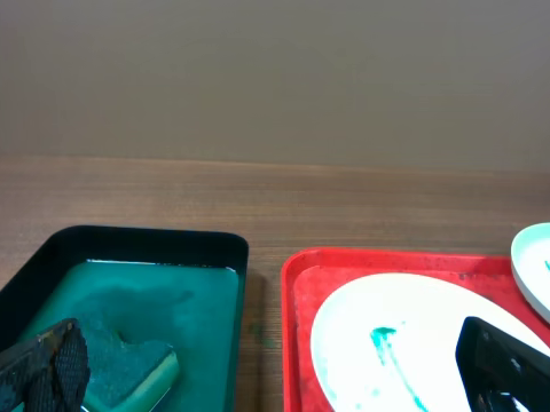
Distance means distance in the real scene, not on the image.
point 303,118 distance from point 276,224 = 212 millimeters.
point 303,118 depth estimate = 587 millimeters.
distance camera to point 39,156 = 596 millimeters.
point 314,62 to point 508,152 straight line = 370 millimeters.
point 34,74 z distance from camera = 538 millimeters.
true distance point 34,74 to point 151,193 = 256 millimeters.
